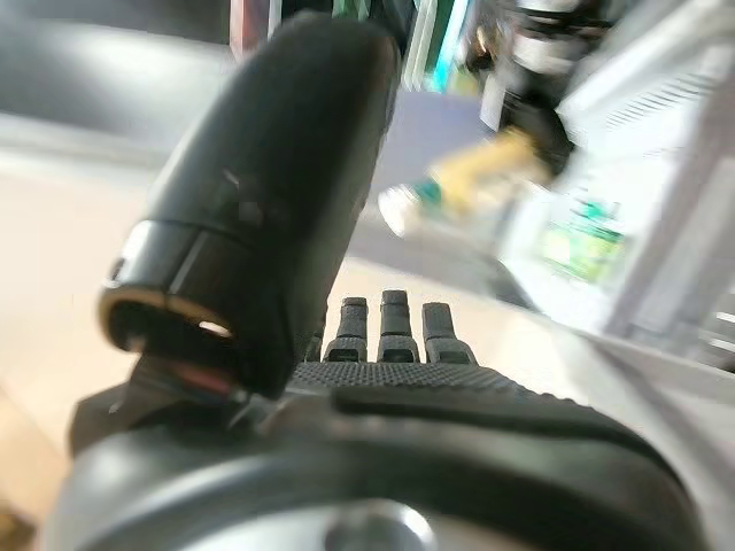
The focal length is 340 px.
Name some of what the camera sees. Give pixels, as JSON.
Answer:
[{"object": "bottle", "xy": [482, 185]}]

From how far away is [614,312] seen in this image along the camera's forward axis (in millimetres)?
375
